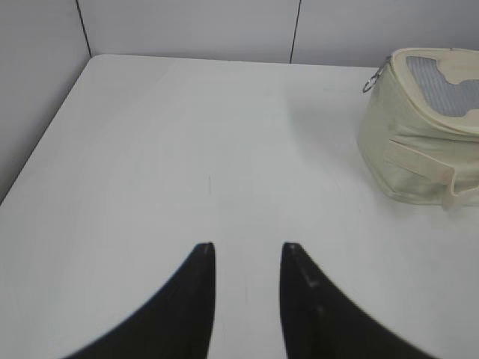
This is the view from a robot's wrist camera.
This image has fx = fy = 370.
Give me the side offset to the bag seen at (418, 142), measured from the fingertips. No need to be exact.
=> Right 20 cm
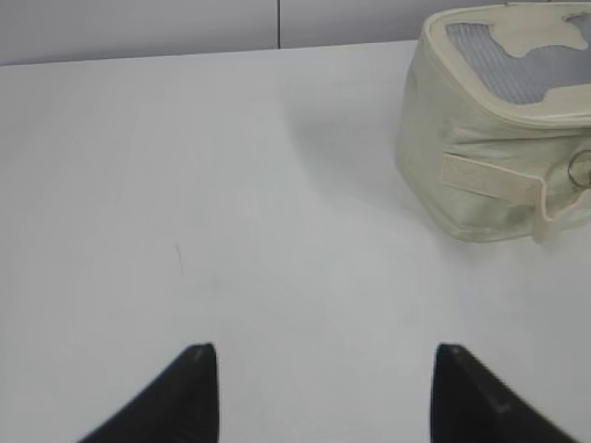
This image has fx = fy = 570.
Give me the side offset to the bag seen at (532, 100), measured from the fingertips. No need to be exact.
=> Right 16 cm
